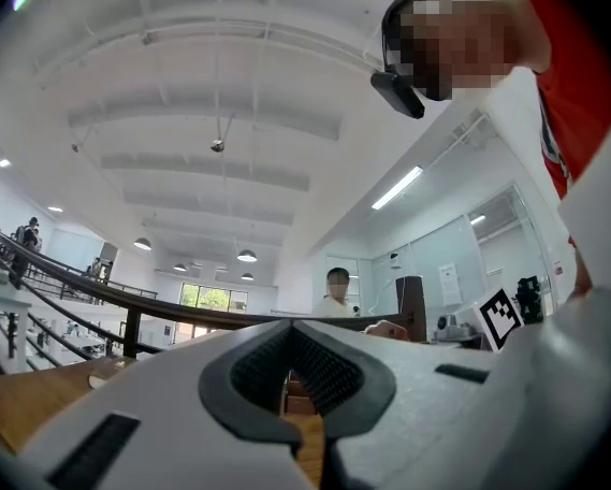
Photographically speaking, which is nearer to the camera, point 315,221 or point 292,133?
point 292,133

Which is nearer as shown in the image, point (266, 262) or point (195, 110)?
point (195, 110)

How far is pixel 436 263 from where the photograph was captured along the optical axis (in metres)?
2.569

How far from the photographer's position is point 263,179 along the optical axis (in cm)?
347.2

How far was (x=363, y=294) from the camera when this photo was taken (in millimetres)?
4056

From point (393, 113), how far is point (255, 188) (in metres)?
3.370

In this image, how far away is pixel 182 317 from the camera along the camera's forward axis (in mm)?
573

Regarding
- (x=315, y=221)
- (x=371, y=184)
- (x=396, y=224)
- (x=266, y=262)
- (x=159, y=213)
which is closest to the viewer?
(x=371, y=184)

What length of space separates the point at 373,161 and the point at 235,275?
22.963ft

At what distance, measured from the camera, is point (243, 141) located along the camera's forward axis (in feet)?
8.517

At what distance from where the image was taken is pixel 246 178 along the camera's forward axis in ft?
10.967

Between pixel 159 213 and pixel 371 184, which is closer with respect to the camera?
pixel 371 184

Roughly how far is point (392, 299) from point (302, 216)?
2954mm

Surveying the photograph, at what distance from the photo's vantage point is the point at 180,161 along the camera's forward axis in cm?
280.5

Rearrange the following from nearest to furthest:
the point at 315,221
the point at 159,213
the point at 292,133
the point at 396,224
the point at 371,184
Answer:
the point at 371,184 < the point at 292,133 < the point at 315,221 < the point at 396,224 < the point at 159,213

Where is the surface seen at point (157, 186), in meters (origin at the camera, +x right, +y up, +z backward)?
(-3.995, 1.613, -3.234)

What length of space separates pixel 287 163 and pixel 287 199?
3.926 feet

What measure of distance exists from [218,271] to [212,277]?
470mm

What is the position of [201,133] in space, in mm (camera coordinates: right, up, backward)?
(-1877, 2066, -2270)

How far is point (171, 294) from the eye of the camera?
20.736 feet

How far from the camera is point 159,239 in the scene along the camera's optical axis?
5.402 metres

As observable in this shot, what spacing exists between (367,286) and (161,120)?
5.802 meters

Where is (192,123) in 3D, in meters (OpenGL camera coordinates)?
(-1.916, 2.143, -2.018)
